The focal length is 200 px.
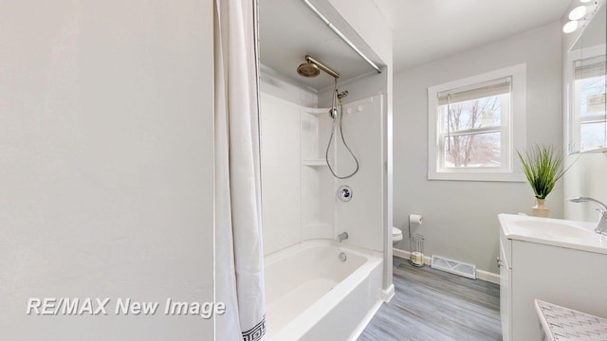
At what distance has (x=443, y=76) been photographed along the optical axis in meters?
2.26

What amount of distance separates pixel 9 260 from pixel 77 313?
0.11m

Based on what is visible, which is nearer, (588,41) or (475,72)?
(588,41)

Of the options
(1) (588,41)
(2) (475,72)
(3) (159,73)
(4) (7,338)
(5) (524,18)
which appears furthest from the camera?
(2) (475,72)

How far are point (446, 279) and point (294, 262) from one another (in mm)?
1542

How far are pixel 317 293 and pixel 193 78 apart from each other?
1958 millimetres

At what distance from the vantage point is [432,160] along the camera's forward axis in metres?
2.33

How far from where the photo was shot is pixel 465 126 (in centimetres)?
221

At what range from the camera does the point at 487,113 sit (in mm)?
2082

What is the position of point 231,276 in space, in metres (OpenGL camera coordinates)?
(-0.21, -0.31, -0.58)

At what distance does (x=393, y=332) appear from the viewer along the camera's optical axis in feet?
4.67

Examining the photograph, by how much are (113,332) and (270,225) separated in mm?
1546

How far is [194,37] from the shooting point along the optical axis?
0.40 m

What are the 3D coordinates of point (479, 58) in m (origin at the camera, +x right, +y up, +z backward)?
(1.79, 1.15, -2.06)

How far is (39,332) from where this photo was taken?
0.25 m

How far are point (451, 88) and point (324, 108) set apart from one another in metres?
1.41

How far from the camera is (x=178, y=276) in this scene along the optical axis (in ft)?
1.22

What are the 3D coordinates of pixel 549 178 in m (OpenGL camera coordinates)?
(1.80, -0.06, -1.47)

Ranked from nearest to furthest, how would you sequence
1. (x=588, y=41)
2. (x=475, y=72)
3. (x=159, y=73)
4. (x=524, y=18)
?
(x=159, y=73) < (x=588, y=41) < (x=524, y=18) < (x=475, y=72)

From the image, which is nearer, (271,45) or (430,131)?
(271,45)

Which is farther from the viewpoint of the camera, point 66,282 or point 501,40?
point 501,40

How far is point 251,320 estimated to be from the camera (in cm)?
63

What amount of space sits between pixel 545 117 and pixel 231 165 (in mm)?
2656
